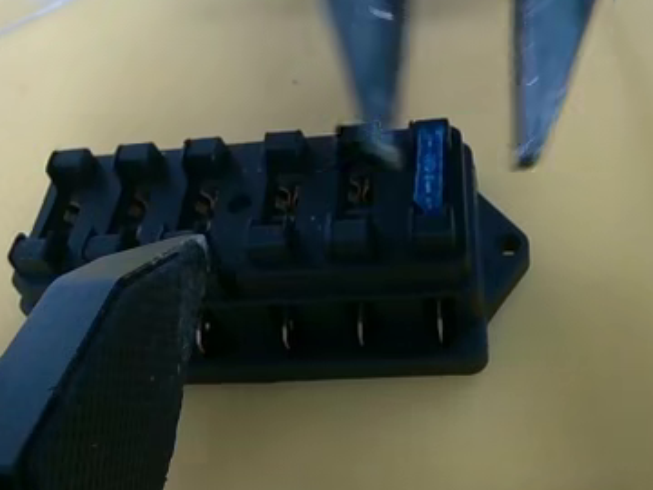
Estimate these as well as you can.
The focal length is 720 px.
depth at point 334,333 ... 140 mm
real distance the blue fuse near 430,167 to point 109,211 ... 66 mm
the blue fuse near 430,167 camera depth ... 128 mm
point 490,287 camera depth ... 142 mm
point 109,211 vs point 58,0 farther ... point 58,0
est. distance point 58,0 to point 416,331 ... 179 mm
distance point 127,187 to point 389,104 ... 59 mm
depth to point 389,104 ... 137 mm
